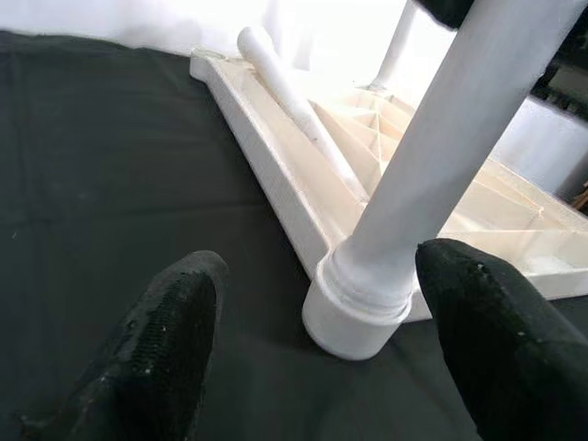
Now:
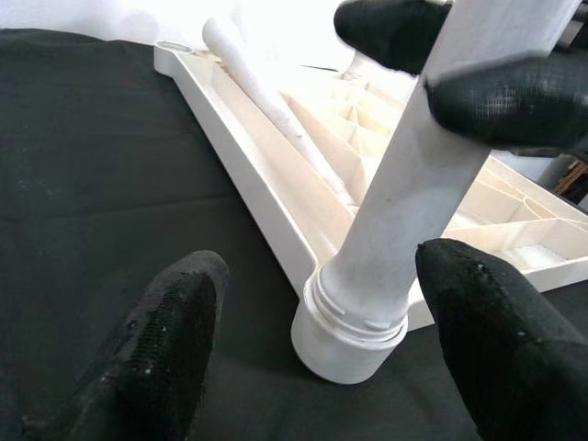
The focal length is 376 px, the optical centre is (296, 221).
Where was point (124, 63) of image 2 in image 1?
[154, 70]
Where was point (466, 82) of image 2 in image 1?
moved
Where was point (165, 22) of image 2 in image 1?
[194, 32]
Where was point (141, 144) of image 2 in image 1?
[173, 146]
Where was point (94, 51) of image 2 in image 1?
[126, 59]
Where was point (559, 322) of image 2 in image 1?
on the gripper
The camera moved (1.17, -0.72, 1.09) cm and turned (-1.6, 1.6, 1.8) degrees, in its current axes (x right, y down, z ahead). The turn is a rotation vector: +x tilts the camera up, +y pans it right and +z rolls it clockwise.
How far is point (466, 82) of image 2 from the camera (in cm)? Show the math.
Same point in image 1: it moved, so can't triangulate
Estimated depth ≈ 10.2 cm
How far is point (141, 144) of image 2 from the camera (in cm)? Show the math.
Same point in image 1: (173, 146)
Lens distortion: small
With the camera's turn undone = (173, 146) rotated by (1.6, -1.6, -1.8) degrees = (158, 138)
Parallax in x = 158 - 141 = 17 px
Pixels from centre = 158 - 296 = -138 px
Depth = (focal length · move right - pixels from centre · move ahead) / parallax = (376 · 1.17 - (-138) · 1.09) / 17 = (439.92 - (-150.42)) / 17 = 590.34 / 17 = 34.7 cm
